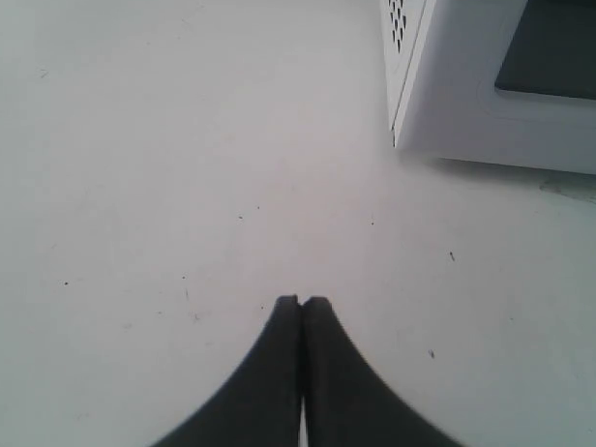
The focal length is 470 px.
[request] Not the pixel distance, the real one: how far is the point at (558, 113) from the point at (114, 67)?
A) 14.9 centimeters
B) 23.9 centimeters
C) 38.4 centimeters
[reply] C) 38.4 centimeters
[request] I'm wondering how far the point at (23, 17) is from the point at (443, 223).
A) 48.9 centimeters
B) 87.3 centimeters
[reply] A) 48.9 centimeters
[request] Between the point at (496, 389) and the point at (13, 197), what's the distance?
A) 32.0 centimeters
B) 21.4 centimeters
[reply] A) 32.0 centimeters
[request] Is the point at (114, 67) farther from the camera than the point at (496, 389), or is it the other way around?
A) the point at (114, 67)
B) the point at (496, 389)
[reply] A) the point at (114, 67)
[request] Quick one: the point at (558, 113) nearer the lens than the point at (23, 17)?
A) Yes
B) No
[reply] A) Yes
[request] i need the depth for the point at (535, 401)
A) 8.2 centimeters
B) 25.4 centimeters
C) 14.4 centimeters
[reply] B) 25.4 centimeters
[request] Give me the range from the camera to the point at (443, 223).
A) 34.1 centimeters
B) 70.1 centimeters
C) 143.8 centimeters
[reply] A) 34.1 centimeters
